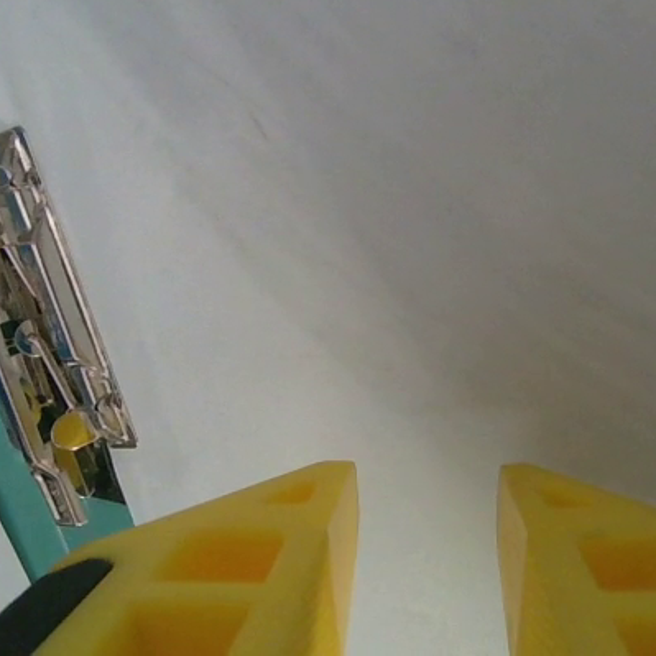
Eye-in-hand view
**Does the hand have to go higher or lower in its camera image to point at the paper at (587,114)?**
up

**How far should the hand move laterally to line up with the paper? Answer in meters.**
right 0.021m

**Is the metal clip inside 0.2m of the manipulator's finger tips?**
yes

